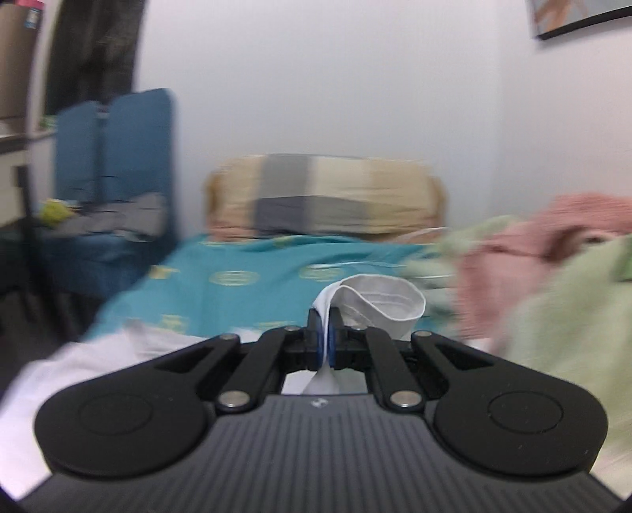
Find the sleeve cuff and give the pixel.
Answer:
(379,304)

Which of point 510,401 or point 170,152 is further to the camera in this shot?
point 170,152

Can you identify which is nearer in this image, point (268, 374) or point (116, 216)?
point (268, 374)

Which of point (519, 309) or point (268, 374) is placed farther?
point (519, 309)

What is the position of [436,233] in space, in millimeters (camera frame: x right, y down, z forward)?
(316, -34, 771)

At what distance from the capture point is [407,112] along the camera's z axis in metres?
0.93

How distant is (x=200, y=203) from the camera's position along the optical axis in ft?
3.59

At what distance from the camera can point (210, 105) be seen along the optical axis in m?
0.97

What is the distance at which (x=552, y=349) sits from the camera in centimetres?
18.4

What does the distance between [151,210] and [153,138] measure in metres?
0.34

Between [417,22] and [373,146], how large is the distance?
20.99 inches

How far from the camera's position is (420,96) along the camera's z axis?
91.2cm

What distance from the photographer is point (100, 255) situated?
0.73 meters

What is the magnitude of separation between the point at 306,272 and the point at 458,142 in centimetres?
78.6

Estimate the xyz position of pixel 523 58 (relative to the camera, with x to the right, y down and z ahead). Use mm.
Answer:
(722, -673, 705)

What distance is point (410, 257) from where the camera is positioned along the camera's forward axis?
0.62 meters

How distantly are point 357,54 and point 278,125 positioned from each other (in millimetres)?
386

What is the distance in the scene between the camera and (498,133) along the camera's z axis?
36.54 inches
